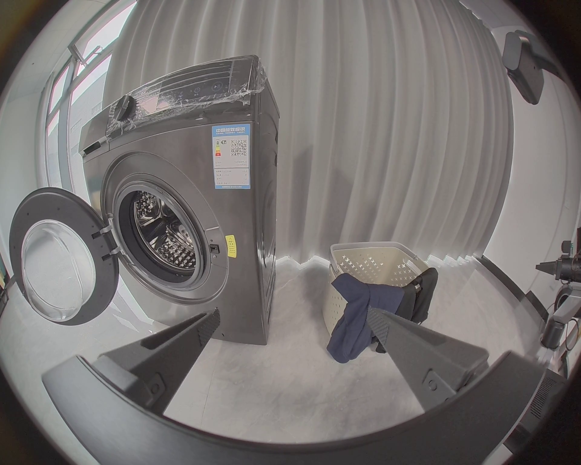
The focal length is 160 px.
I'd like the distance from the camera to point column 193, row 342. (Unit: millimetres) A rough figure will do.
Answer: 66 mm
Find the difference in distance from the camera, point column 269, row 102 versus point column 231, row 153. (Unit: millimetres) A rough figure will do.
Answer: 61 mm
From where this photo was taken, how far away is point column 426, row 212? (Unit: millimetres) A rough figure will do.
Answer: 823 mm
